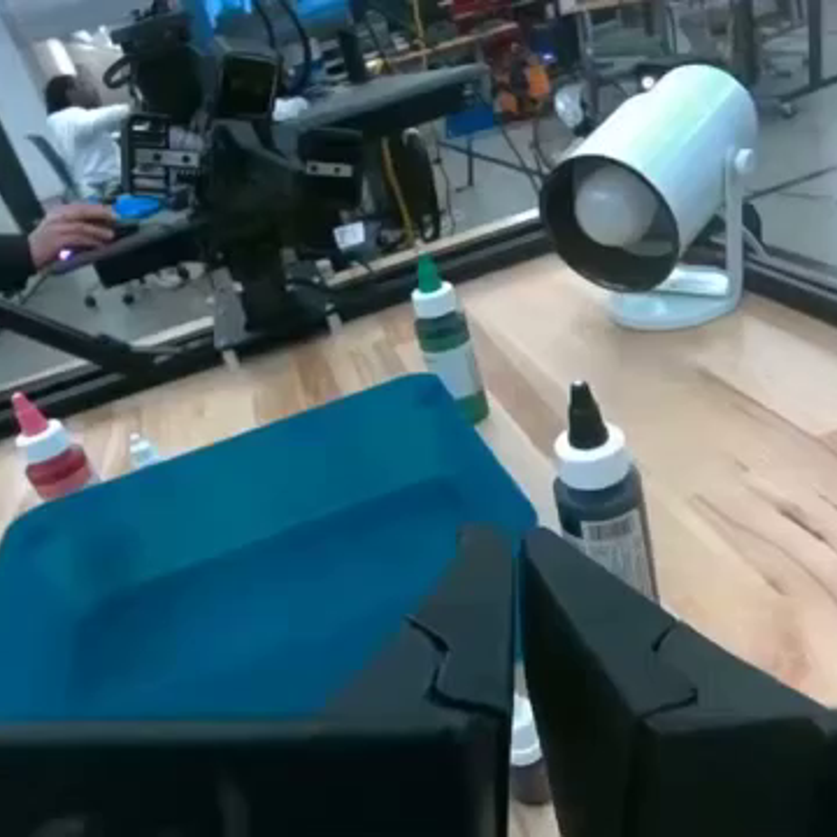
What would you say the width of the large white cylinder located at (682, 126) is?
about 97 mm
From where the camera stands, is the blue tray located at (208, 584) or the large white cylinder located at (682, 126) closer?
the blue tray
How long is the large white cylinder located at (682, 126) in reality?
about 180 mm
